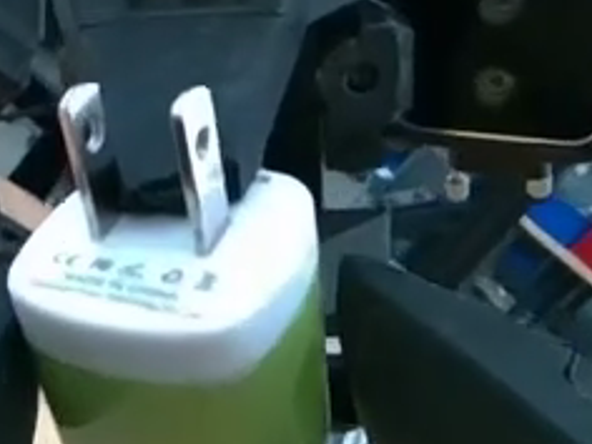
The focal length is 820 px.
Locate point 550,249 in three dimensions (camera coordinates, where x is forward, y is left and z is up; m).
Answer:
(4.300, -1.182, -0.115)

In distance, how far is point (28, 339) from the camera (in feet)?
0.28

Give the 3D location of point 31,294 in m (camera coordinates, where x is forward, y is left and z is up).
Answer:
(0.081, 0.027, -0.008)

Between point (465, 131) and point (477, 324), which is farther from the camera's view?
point (465, 131)

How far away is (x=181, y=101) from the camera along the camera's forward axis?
0.08 m

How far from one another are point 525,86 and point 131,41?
0.10m

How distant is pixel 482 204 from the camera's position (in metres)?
0.59

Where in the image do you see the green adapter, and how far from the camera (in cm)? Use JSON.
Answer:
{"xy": [181, 347], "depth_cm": 7.7}

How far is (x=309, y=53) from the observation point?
0.17m

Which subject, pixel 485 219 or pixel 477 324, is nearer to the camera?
pixel 477 324

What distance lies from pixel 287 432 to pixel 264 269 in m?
0.02

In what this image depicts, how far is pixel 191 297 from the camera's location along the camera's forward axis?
0.08 metres

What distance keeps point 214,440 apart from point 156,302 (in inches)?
0.63

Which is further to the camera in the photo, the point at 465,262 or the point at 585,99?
the point at 465,262

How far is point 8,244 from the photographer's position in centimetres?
53.4

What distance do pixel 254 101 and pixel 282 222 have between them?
0.02 m

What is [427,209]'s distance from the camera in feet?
1.93

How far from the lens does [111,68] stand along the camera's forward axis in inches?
3.97
